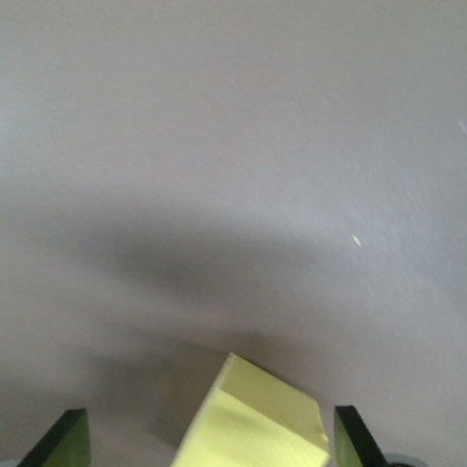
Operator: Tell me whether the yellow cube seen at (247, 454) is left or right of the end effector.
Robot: It's right for the yellow cube seen at (247, 454).
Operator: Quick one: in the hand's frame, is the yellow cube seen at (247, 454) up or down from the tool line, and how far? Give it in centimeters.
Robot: Move the gripper 3.6 centimeters down.
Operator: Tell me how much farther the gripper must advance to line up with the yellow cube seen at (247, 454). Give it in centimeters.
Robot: Around 2.9 centimeters to go.
